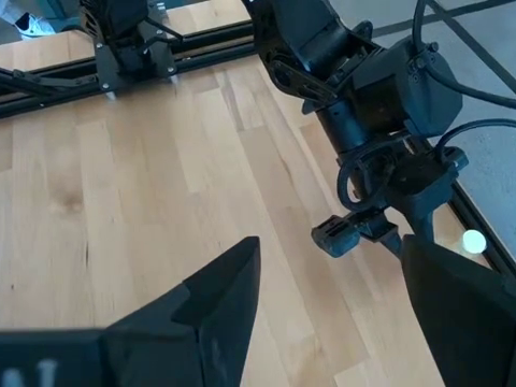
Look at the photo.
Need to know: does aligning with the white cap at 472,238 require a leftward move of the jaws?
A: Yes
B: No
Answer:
B
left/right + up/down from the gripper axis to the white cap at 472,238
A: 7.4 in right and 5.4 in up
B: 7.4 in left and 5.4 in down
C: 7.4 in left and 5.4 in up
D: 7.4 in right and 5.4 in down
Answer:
D
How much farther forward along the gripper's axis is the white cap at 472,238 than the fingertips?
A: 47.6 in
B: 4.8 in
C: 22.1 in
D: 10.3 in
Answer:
D
